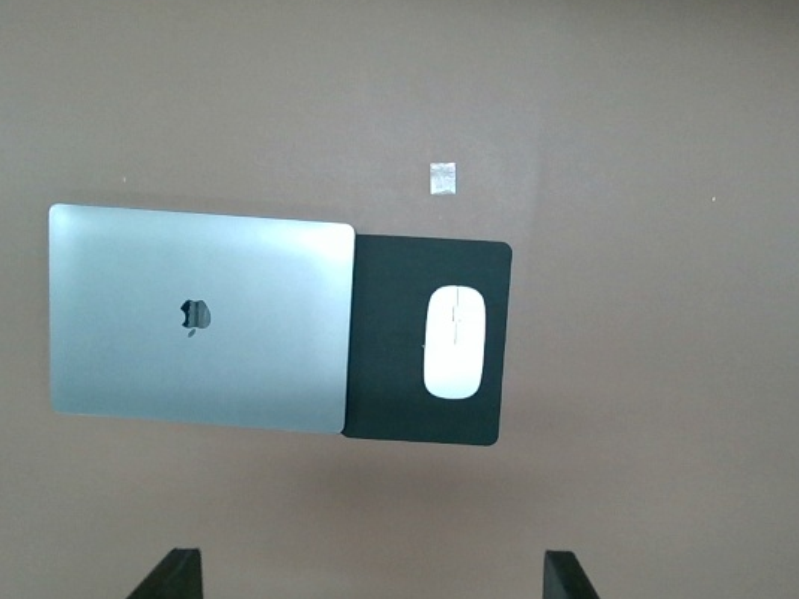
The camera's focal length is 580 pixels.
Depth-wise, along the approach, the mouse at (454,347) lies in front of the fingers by 41.9 centimeters.
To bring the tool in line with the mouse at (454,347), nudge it right.
